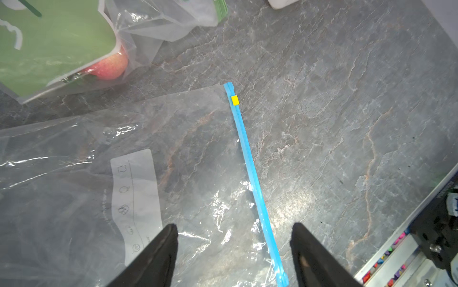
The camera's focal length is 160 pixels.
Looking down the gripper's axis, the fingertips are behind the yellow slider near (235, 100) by 185 mm.
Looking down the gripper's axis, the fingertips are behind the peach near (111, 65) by 151 mm.
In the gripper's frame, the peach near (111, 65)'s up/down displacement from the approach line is 77 mm up.
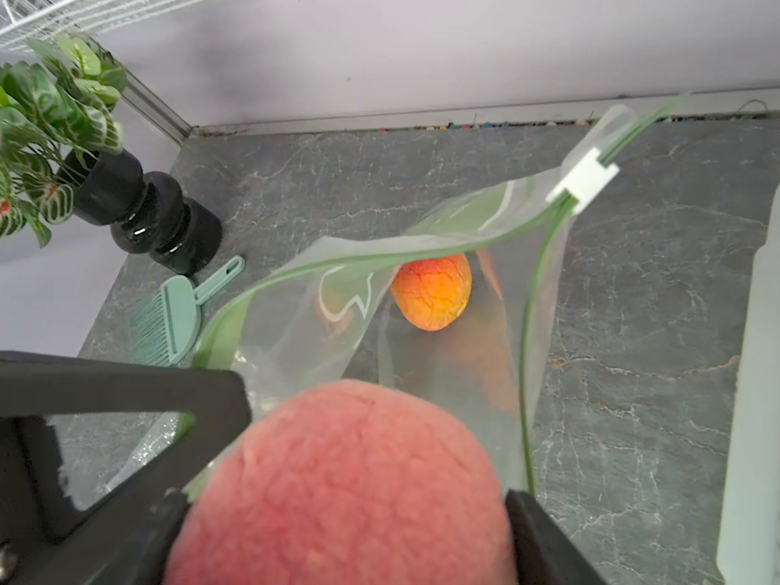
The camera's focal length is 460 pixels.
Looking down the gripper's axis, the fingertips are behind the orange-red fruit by 232 mm.
